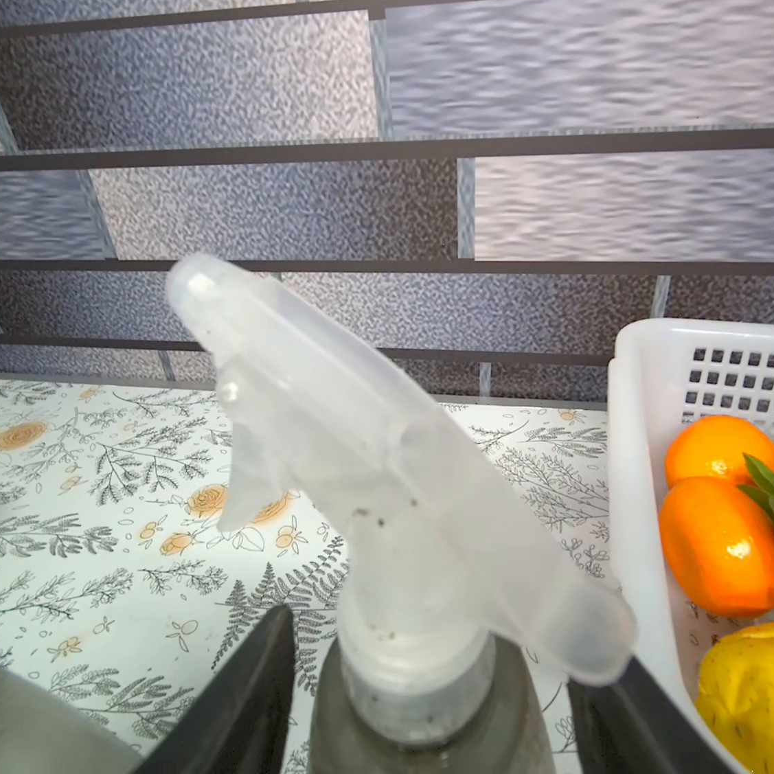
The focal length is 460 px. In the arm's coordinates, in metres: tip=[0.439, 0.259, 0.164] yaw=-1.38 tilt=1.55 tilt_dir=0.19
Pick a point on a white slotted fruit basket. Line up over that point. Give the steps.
White slotted fruit basket: pixel (638, 391)
Where the gripper would land: below the image
Gap right in the image ≈ 0.108 m
Gap up in the image ≈ 0.149 m
Image right, in the arm's axes = (cos(yaw), sin(yaw)) = (cos(-1.38), sin(-1.38)) = (0.190, -0.982)
Image up, in the arm's axes = (-sin(yaw), cos(yaw)) = (0.982, 0.190)
Move = gap right × image right + gap up × image up = 0.108 × (0.190, -0.982) + 0.149 × (0.982, 0.190) = (0.167, -0.078) m
New position = tip + move = (0.439, 0.259) + (0.167, -0.078) = (0.606, 0.181) m
Length of the move = √(0.167² + (-0.078)²) = 0.184 m
Lined up to begin with (within 0.02 m)? 0.184 ≥ 0.02, so no
